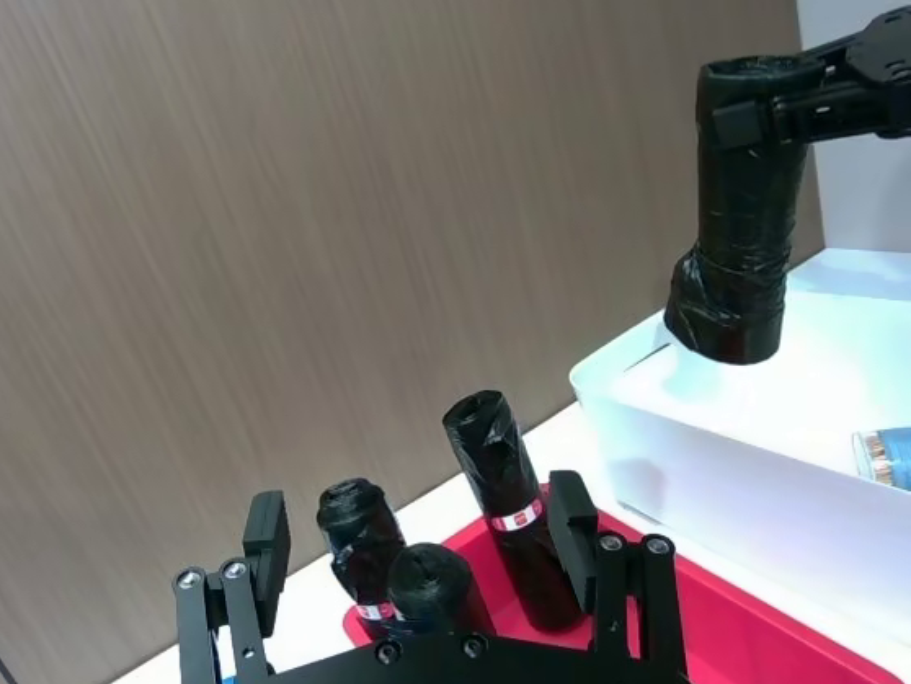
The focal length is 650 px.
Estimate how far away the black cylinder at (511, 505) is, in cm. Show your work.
Actual size ≈ 16.1 cm
Edges: (469, 395), (559, 630)
Size in the image = √((559 - 469)² + (630 - 395)²) = 252 px
Depth = focal length × actual size / size in the image = 650 × 16.1 / 252 = 41.5 cm
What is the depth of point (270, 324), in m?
0.533
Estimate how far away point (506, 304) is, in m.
0.633
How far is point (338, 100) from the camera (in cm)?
53.4
